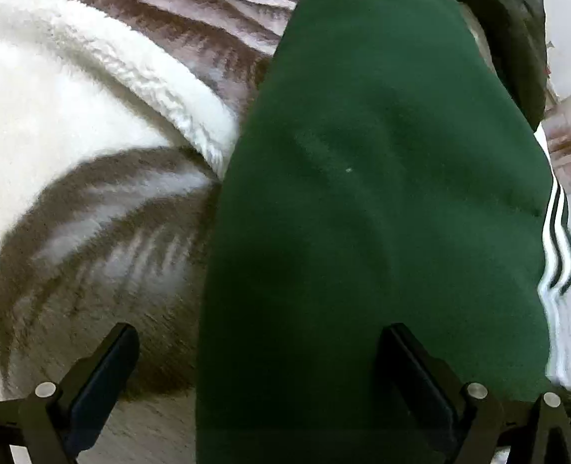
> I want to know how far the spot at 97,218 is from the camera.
approx. 12.9cm
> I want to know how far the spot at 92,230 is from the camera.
approx. 12.7cm
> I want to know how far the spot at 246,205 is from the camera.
approx. 13.1cm
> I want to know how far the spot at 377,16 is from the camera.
approx. 16.0cm
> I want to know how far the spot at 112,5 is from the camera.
approx. 14.6cm
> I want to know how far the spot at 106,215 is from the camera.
approx. 13.1cm
